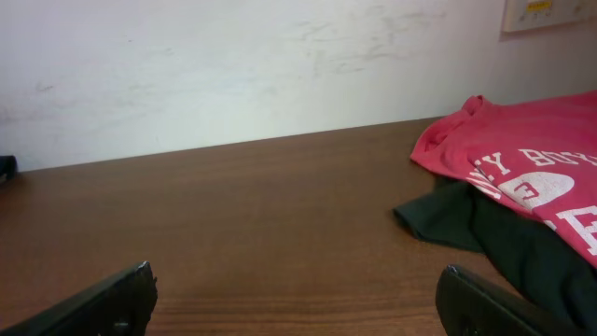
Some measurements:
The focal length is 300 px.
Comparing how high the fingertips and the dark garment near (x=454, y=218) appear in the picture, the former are lower.
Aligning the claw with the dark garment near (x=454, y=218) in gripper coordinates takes 176 millimeters right and 121 millimeters down.
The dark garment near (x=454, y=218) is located 300 millimeters from the end effector's fingertips.
